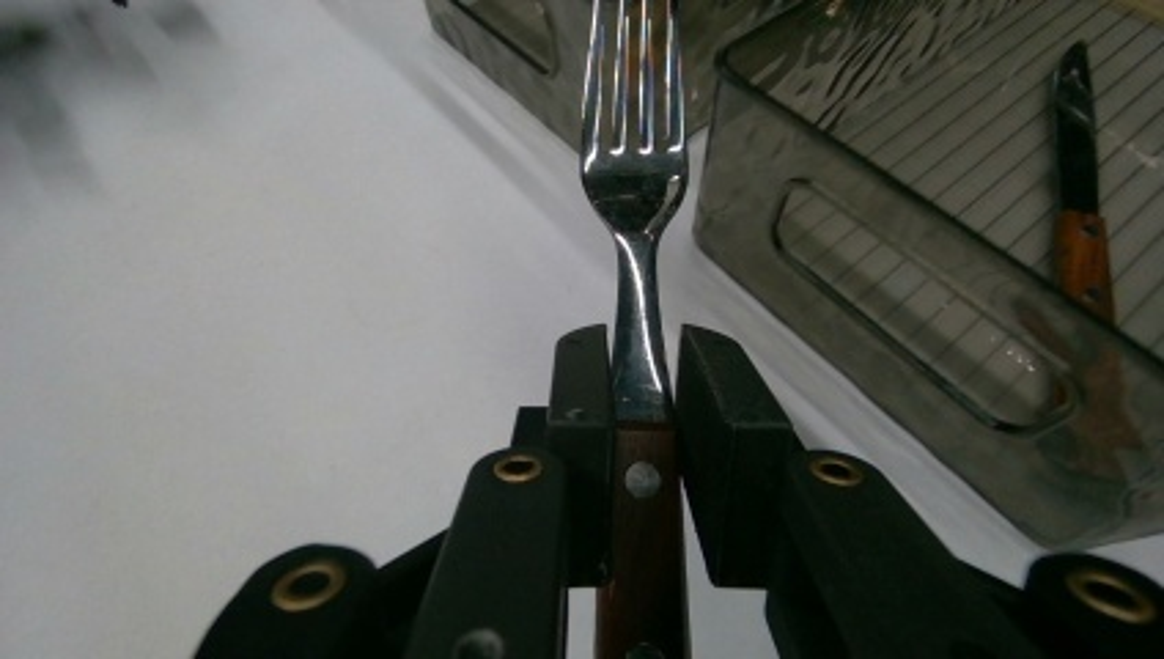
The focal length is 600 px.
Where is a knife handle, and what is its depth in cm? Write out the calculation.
Location: (1080, 229)
Endpoints: (1059, 270), (1108, 265)
Apparent span = √((1108 − 1059)² + (270 − 265)²) = 49 px
Real span ≈ 1.6 cm
Depth = focal length × real span / apparent span = 600 × 1.6 / 49 = 19.6 cm
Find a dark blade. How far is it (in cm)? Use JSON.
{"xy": [1072, 75], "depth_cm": 25.0}
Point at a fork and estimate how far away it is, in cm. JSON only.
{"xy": [632, 152], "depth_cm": 11.7}
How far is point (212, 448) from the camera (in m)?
0.198
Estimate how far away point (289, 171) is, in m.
0.260
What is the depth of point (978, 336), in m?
0.195
